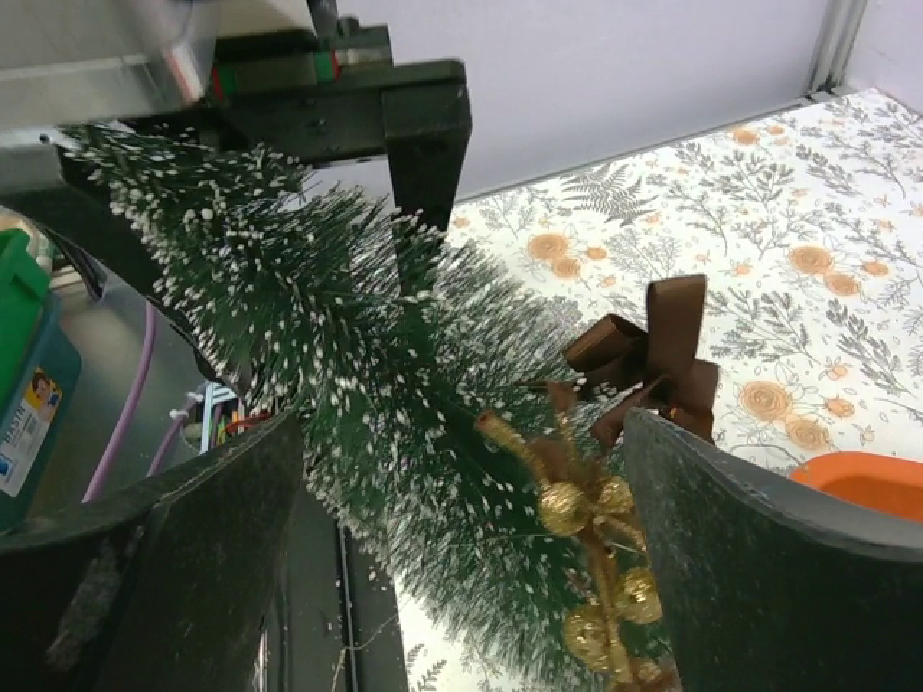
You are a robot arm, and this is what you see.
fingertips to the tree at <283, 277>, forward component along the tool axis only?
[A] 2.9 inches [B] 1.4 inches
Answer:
[B]
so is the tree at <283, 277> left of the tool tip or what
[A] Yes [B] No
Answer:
[A]
